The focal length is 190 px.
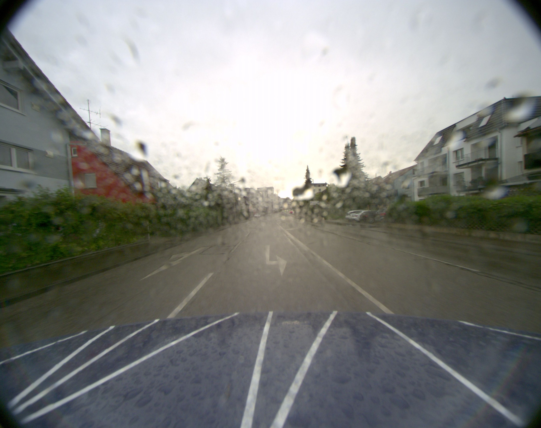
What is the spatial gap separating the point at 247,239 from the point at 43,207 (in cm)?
926

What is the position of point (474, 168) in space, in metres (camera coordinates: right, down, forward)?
(22.60, -5.32, 21.13)

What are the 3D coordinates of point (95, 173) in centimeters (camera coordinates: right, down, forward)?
(-1522, -370, 1640)

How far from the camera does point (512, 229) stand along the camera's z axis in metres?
7.90

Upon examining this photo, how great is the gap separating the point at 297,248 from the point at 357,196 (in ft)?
109

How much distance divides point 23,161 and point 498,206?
22.6m

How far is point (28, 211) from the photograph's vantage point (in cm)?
545

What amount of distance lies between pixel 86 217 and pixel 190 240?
260 inches

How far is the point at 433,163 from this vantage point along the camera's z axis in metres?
27.6

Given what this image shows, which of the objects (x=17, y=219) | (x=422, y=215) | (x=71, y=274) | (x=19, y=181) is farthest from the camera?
(x=422, y=215)

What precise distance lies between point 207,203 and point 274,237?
13.6 metres

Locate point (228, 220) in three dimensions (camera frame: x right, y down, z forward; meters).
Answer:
(-8.70, 0.93, 38.16)

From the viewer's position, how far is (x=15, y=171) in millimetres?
9096

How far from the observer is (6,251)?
504 centimetres

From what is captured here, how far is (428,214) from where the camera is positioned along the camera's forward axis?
38.9 ft

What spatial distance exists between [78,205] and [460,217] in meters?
17.0

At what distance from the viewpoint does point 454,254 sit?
33.5ft

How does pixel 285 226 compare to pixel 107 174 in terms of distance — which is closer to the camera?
pixel 107 174

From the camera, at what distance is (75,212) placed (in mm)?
6966

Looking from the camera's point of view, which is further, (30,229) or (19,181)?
(19,181)

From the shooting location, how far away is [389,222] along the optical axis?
52.4ft

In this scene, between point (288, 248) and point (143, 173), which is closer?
point (288, 248)

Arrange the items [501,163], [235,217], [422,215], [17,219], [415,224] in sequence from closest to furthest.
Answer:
[17,219], [422,215], [415,224], [501,163], [235,217]
